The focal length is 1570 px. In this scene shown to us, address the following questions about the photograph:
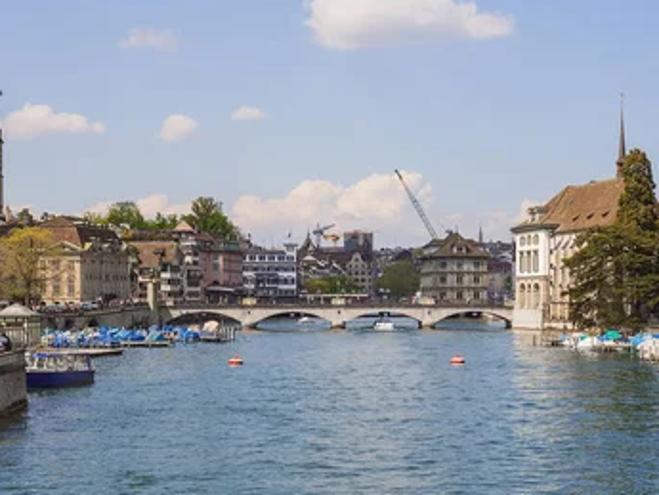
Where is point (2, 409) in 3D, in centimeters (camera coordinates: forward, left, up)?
(5926, 1231, -612)

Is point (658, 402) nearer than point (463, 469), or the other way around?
point (463, 469)

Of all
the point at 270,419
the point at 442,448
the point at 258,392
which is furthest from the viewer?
the point at 258,392

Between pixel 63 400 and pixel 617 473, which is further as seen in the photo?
pixel 63 400

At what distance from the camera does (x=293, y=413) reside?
64471 millimetres

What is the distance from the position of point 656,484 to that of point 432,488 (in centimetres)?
621

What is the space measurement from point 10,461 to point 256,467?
7.20 m

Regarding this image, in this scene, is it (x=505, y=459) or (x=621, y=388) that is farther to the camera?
(x=621, y=388)

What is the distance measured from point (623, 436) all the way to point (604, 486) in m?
11.8

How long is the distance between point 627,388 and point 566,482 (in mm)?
33461

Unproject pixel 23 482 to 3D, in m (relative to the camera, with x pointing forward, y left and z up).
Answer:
(41.86, 8.12, -6.24)

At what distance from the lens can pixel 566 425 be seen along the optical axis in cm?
5884

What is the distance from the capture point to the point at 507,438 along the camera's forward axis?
54.6 meters

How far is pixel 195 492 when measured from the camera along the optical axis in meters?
41.5

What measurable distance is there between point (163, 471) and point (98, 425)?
1308 centimetres

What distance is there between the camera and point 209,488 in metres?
42.3

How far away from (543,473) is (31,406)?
2830cm

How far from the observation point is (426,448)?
51849 millimetres

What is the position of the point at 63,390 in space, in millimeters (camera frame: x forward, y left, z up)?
(76436, 12902, -6959)

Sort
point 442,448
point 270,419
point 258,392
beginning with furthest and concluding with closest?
point 258,392 > point 270,419 > point 442,448

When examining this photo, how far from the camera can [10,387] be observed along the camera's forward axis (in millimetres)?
61715

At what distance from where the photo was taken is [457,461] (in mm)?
48354

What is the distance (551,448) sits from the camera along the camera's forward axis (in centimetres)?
5160
